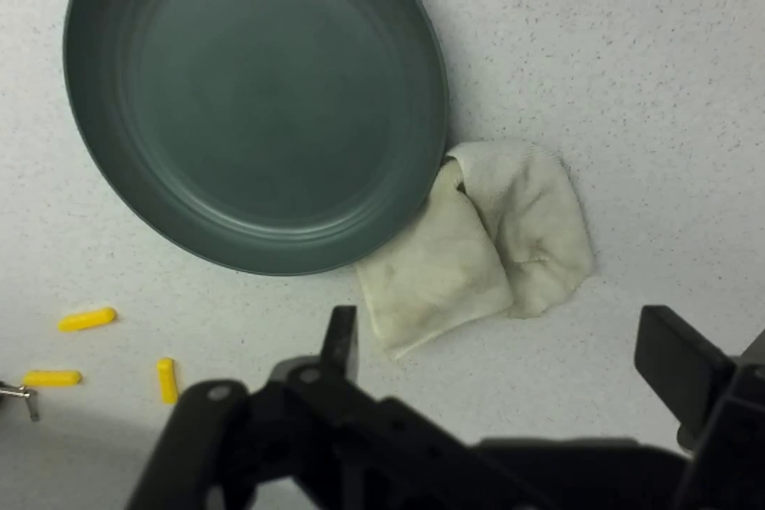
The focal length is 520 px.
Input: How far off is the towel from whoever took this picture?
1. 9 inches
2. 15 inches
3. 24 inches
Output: 2.
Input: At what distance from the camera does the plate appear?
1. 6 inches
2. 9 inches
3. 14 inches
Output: 3.
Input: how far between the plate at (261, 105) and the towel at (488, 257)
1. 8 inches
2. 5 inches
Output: 1.
